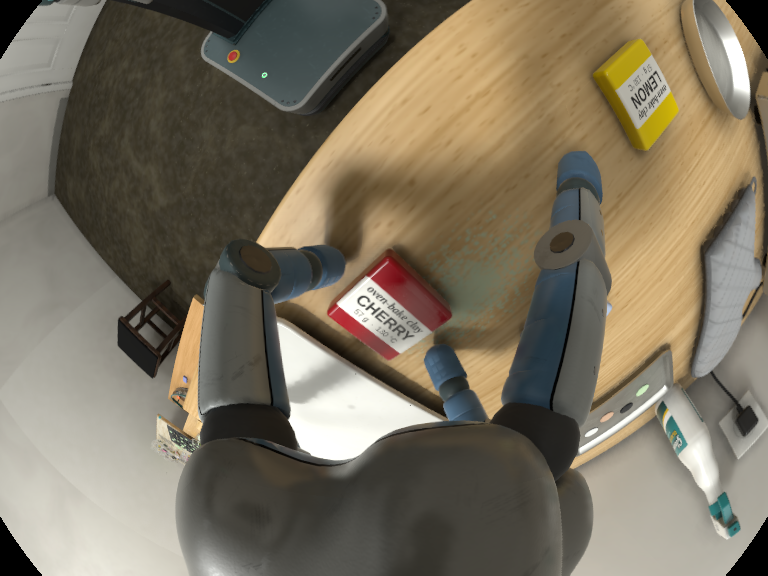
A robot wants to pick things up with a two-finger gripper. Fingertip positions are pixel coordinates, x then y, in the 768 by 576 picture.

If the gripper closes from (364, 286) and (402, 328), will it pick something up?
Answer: No

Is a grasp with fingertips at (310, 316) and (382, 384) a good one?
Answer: No

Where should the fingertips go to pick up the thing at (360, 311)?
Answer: [[341, 264], [429, 339]]

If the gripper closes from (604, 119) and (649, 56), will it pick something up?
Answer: Yes

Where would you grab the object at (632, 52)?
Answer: [[600, 39], [659, 142]]

